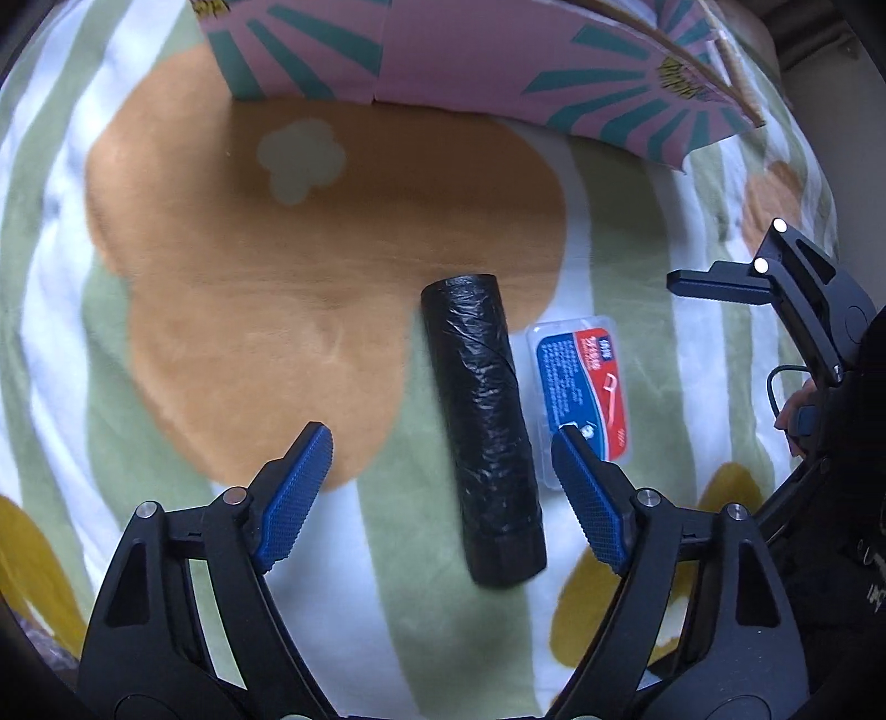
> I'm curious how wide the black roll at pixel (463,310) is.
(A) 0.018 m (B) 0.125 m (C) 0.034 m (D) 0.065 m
C
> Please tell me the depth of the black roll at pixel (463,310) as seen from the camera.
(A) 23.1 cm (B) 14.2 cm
B
